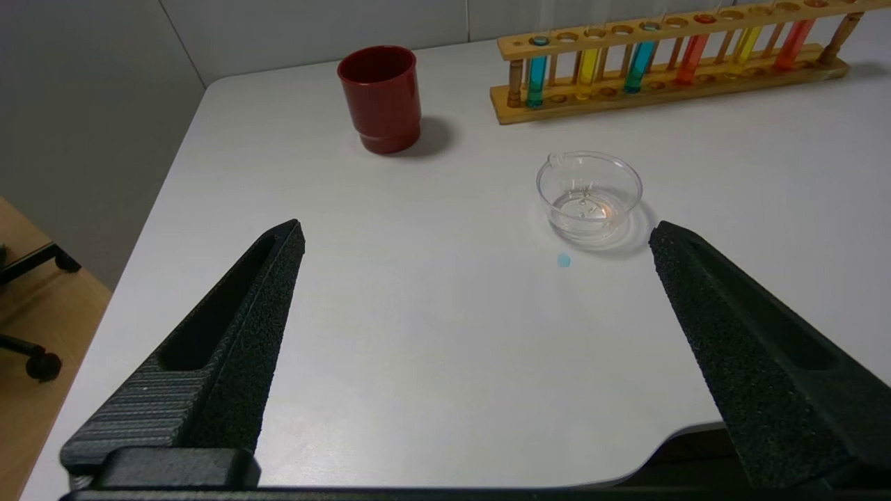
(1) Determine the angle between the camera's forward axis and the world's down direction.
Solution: About 40 degrees
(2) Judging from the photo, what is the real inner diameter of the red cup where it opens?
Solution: About 75 millimetres
